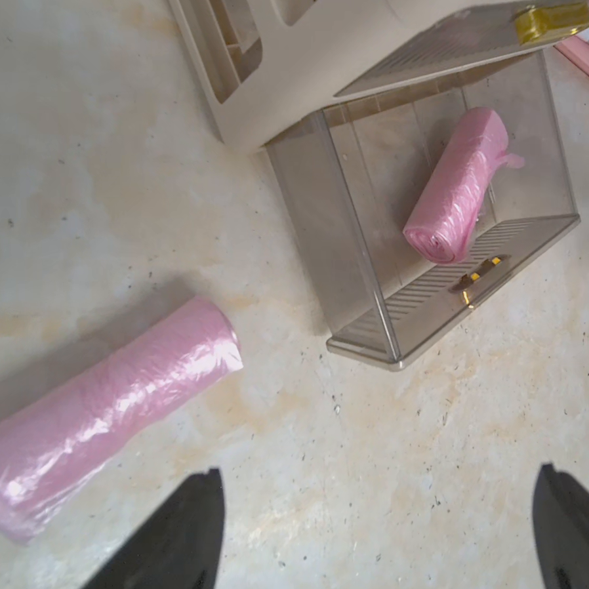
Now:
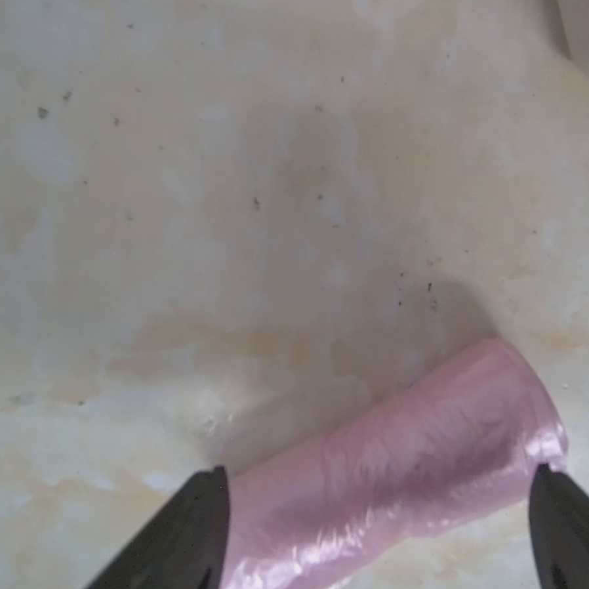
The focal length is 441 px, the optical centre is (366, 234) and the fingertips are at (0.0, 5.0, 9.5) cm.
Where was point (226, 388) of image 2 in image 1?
out of view
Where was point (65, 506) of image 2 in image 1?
out of view
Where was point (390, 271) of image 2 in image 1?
[121, 266]
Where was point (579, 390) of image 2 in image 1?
[254, 331]
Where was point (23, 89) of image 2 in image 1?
out of view
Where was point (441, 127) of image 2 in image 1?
[151, 176]
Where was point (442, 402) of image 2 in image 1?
[163, 332]
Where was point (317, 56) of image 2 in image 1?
[59, 129]
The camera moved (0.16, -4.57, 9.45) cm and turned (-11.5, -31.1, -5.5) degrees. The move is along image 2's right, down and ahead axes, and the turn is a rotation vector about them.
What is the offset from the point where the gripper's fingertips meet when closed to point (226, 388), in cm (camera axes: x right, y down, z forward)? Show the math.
Same point in image 1: out of view, so can't triangulate
Depth by eye ≈ 12.8 cm
Right of the camera ≈ -4.1 cm
Down from the camera ≈ 4.2 cm
Offset = (right, down, depth) - fingertips = (-4.1, 4.2, 12.8) - (0.0, 5.0, 9.5) = (-4.1, -0.8, 3.3) cm
Between the fingers? no
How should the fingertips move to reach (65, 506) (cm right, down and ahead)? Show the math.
Same point in image 1: out of view, so can't triangulate
Depth by eye ≈ 12.7 cm
Right of the camera ≈ -8.7 cm
Down from the camera ≈ 7.3 cm
Offset = (right, down, depth) - fingertips = (-8.7, 7.3, 12.7) - (0.0, 5.0, 9.5) = (-8.7, 2.3, 3.2) cm
Between the fingers? no
